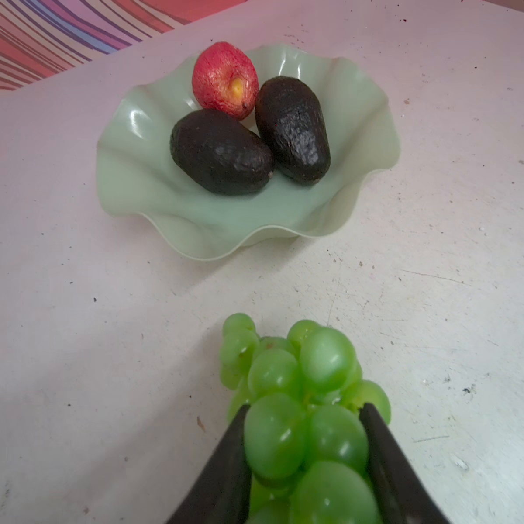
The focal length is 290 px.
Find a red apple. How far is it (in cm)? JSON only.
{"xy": [225, 80], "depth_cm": 24.2}
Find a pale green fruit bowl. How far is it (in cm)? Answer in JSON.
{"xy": [135, 177], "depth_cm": 21.9}
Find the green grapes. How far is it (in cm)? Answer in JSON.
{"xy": [303, 363], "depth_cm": 9.4}
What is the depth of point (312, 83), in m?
0.28
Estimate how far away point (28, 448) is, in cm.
17.1
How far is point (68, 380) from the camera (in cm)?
19.0
